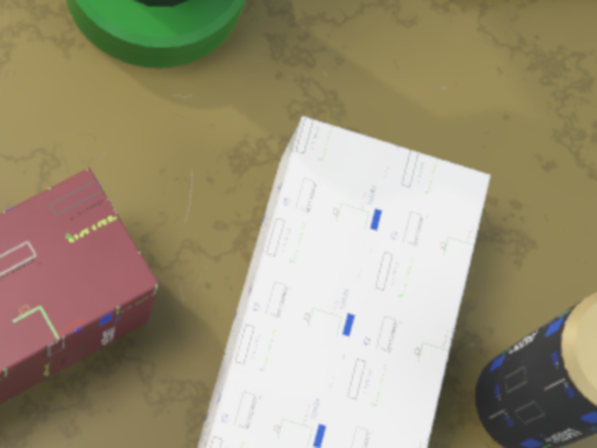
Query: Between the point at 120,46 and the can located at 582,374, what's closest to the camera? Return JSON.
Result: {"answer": "can located at 582,374"}
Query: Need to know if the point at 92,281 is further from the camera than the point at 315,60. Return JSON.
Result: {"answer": false}
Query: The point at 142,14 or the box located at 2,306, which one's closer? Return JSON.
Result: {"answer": "box located at 2,306"}
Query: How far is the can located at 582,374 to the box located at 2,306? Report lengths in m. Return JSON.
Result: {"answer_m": 0.246}
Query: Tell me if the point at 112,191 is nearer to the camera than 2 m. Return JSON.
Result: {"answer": true}
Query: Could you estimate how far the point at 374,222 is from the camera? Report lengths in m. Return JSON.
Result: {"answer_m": 0.660}
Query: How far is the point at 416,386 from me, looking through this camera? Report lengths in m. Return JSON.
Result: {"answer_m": 0.641}
